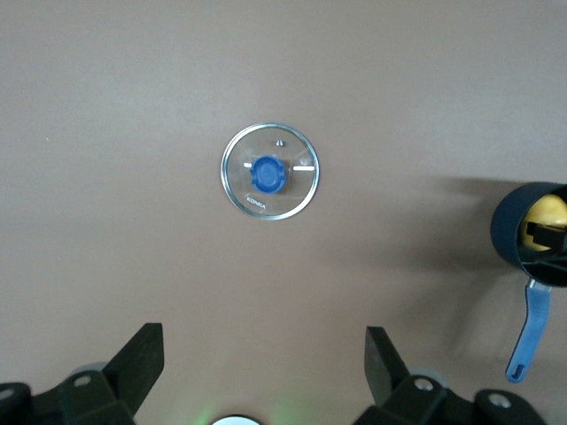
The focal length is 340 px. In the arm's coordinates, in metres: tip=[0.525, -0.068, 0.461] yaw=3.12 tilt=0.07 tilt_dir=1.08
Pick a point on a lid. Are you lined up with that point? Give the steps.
Lid: at (269, 171)
Spot straight below the gripper: (288, 212)
Offset right in the image ≈ -0.029 m
Offset up in the image ≈ 0.075 m
Image right, in the arm's axes = (cos(yaw), sin(yaw)) = (cos(3.12), sin(3.12)) = (-1.000, 0.022)
Image up, in the arm's axes = (-sin(yaw), cos(yaw)) = (-0.022, -1.000)
Move = offset right × image right + offset up × image up = -0.029 × (-1.000, 0.022) + 0.075 × (-0.022, -1.000) = (0.027, -0.076) m
Goal = tip + move = (0.525, -0.068) + (0.027, -0.076) = (0.552, -0.144) m
Length of the move = √(0.027² + (-0.076)²) = 0.081 m
Lined up (within 0.02 m)? 0.081 ≥ 0.02, so no
